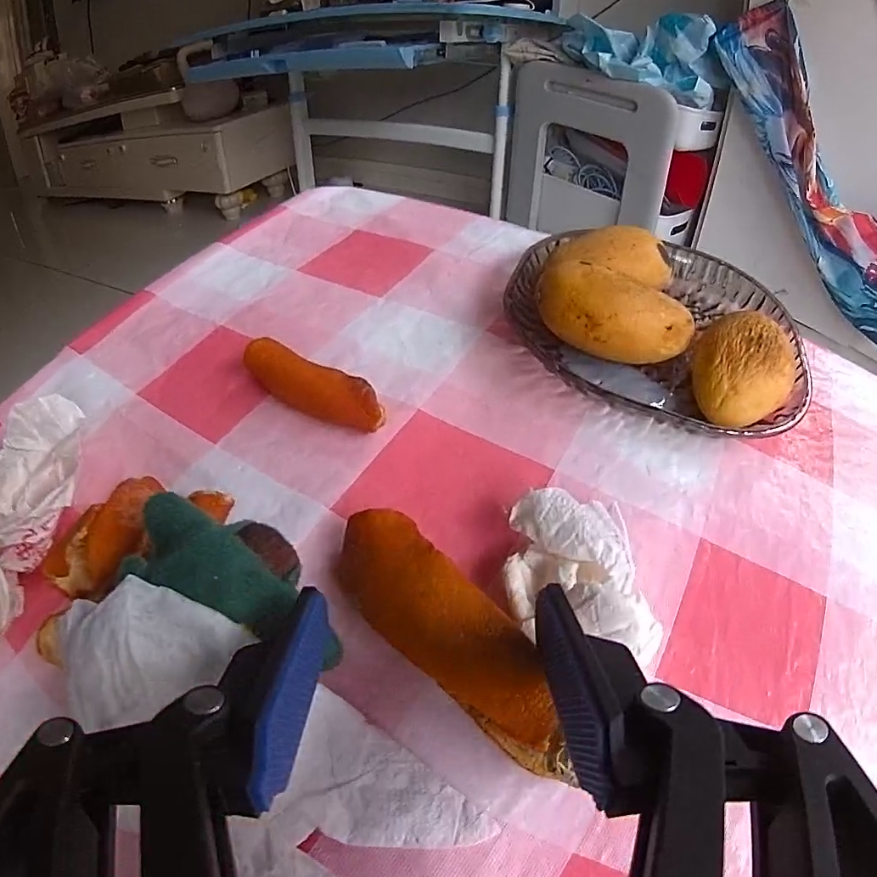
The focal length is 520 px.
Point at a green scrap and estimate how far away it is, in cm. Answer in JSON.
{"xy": [204, 558], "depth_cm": 11.9}
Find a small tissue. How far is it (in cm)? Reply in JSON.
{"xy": [569, 558], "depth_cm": 13.9}
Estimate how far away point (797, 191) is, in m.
0.649
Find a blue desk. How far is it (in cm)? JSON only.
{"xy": [382, 40], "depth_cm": 66.0}
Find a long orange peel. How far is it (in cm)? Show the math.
Position in the image: (433, 617)
Edges: (426, 675), (497, 604)
Span in the image = √((497 - 426)² + (675 - 604)²) = 100 px
Real span ≈ 2.5 cm
Depth = focal length · real span / span in the image = 520 · 2.5 / 100 = 13.0 cm
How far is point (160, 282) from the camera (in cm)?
25.6
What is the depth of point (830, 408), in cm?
20.1
